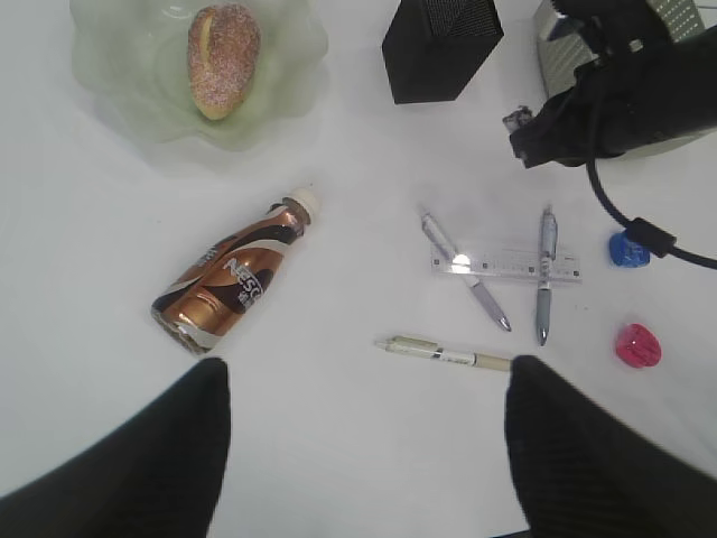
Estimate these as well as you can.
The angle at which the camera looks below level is 70°.
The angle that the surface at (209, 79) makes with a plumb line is 52°.
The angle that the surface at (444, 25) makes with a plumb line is 85°.
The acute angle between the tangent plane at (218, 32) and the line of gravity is 75°.
